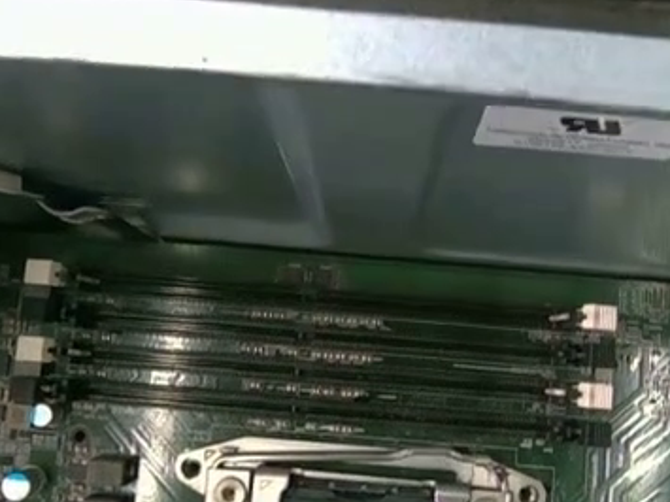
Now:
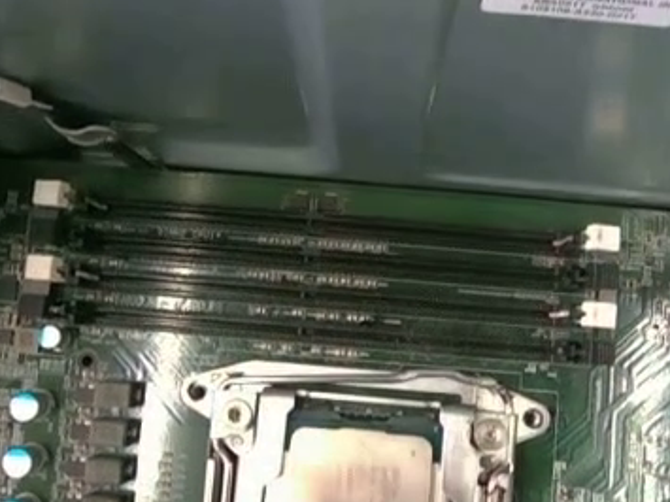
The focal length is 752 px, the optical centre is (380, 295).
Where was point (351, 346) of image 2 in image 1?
[346, 422]
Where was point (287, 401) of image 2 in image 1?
[281, 479]
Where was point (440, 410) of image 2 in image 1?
[435, 488]
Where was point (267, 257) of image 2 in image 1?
[260, 333]
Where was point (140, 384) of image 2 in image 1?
[133, 459]
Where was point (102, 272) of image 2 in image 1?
[95, 348]
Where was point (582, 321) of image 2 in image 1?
[578, 401]
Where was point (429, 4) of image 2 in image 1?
[420, 137]
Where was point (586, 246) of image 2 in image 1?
[582, 324]
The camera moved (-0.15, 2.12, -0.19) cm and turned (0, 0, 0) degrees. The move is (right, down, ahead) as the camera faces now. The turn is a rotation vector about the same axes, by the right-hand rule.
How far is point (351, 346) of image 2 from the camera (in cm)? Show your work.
In image 1: (346, 422)
Lens distortion: small
With the camera's turn undone = (346, 422) rotated by (0, 0, 0) degrees = (346, 422)
Shift in y = 422 - 346 = 76 px
Pixels from centre = 422 - 295 = 127 px
Depth = (focal length * move down - pixels from centre * move ahead) / shift = (752 * 2.12 - 127 * (-0.19)) / 76 = (1594.24 - (-24.13)) / 76 = 1618.37 / 76 = 21.3 cm
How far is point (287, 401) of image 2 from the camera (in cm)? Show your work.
In image 1: (281, 479)
Lens distortion: small
With the camera's turn undone = (281, 479) rotated by (0, 0, 0) degrees = (281, 479)
Shift in y = 479 - 401 = 78 px
Pixels from centre = 479 - 295 = 184 px
Depth = (focal length * move down - pixels from centre * move ahead) / shift = (752 * 2.12 - 184 * (-0.19)) / 78 = (1594.24 - (-34.96)) / 78 = 1629.2 / 78 = 20.9 cm
